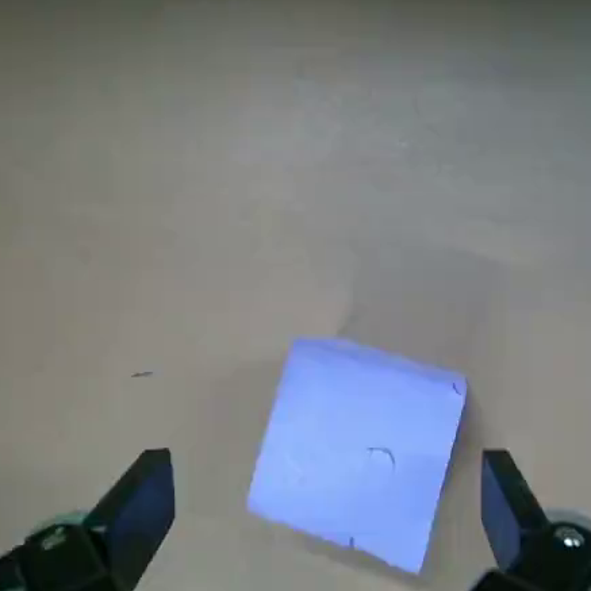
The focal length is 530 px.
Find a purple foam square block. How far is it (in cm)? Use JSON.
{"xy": [361, 449], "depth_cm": 17.2}
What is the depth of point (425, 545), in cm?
16.5
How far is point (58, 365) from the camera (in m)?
0.261
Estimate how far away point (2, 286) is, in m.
0.272
